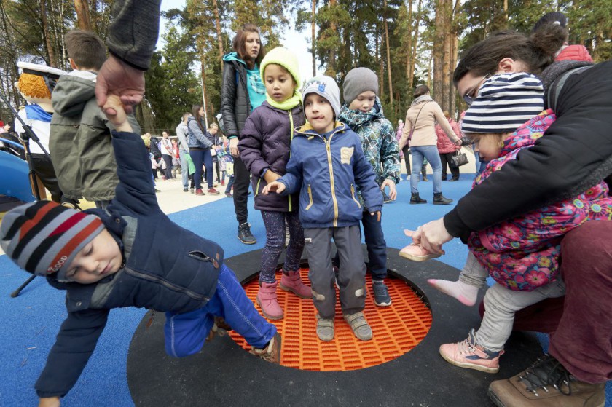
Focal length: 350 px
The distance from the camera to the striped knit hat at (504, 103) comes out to 855 mm.
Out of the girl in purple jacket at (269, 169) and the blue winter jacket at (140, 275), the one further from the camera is the girl in purple jacket.
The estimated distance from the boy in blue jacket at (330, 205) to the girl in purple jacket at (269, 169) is 316 mm.
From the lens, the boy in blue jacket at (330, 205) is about 1193 mm away.
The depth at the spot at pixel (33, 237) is 731 mm.
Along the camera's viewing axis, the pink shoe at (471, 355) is 972 mm out.
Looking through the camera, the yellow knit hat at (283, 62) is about 1342 mm away.
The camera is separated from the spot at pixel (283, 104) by 1397 mm.
